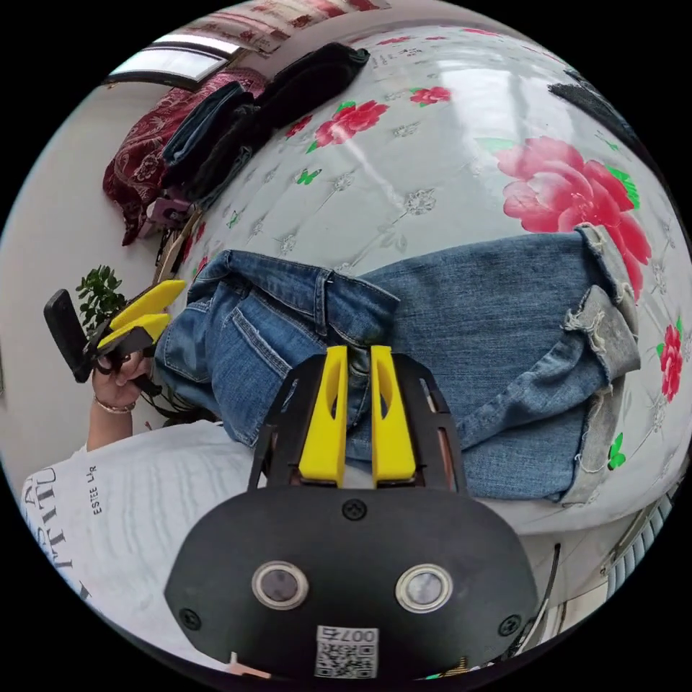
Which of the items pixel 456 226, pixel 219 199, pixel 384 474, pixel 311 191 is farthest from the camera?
pixel 219 199

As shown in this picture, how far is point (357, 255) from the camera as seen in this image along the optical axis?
219mm

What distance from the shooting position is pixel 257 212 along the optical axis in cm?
33.8

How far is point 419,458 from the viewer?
0.062 metres

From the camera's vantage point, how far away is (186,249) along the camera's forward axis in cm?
64.4

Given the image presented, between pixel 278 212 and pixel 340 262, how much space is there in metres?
0.196

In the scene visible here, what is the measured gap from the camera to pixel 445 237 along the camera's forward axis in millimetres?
164

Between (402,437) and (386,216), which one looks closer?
(402,437)

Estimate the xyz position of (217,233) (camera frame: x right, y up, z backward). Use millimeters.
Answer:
(-373, 343, -448)

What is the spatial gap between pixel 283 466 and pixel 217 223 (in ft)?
2.285

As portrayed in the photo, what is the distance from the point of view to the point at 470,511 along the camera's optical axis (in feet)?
0.131

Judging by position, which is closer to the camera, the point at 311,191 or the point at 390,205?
the point at 390,205

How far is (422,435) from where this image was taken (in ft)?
0.224

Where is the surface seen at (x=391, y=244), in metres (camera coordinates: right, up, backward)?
(0.047, 0.118, -0.196)

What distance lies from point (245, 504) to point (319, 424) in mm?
39

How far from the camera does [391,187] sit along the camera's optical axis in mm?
191

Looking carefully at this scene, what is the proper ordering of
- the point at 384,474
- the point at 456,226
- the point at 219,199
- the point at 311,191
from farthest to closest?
the point at 219,199 → the point at 311,191 → the point at 456,226 → the point at 384,474

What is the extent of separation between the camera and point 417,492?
1.84 inches

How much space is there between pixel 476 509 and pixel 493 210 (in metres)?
0.230

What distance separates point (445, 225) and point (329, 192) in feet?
0.597

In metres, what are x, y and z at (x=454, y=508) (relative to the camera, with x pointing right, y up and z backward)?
(0.029, -0.043, -0.042)

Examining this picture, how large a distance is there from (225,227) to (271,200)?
21.2cm

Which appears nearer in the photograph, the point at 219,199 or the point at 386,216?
the point at 386,216
